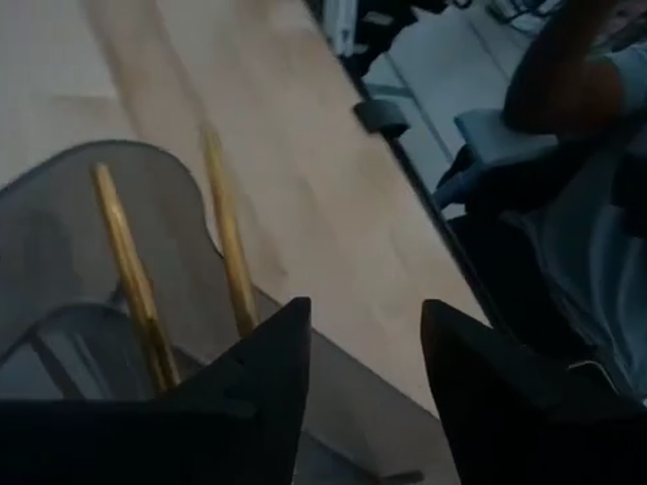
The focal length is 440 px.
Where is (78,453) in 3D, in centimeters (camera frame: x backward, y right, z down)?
(-3.5, -1.9, 1.7)

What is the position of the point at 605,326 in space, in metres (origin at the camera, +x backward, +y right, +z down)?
(-0.668, 0.444, 0.132)

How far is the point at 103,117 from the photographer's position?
20.2cm

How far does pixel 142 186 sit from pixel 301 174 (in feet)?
0.329

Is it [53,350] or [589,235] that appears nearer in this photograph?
[53,350]

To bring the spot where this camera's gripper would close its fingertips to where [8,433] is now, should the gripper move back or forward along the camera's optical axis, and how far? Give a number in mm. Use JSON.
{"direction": "back", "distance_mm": 75}

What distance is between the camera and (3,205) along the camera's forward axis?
0.154 metres

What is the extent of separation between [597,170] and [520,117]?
157mm

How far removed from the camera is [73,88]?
7.88 inches

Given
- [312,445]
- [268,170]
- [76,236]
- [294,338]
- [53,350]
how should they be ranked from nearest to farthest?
1. [294,338]
2. [53,350]
3. [76,236]
4. [312,445]
5. [268,170]

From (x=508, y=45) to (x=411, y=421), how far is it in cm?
351.7

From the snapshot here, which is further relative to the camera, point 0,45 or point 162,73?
point 162,73

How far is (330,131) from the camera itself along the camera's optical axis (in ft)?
1.014

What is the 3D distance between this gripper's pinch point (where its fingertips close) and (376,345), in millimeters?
132

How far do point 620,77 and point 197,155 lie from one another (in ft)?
2.150

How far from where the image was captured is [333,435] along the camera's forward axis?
0.634 feet

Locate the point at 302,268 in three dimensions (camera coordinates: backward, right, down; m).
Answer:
(-0.230, -0.011, 0.014)

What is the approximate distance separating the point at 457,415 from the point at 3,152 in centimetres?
18.4

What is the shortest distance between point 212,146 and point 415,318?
0.506 feet

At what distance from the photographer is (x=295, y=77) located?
1.035 ft

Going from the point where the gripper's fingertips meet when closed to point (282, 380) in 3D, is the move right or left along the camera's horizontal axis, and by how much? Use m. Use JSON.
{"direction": "left", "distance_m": 0.019}

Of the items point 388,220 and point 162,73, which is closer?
point 162,73

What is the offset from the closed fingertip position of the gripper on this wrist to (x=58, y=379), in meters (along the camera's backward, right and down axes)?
(-0.033, -0.099, 0.024)

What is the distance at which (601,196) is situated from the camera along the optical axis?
678mm

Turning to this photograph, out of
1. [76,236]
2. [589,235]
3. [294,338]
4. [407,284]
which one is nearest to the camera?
[294,338]

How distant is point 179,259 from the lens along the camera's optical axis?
0.189 meters

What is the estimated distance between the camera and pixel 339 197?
27.9cm
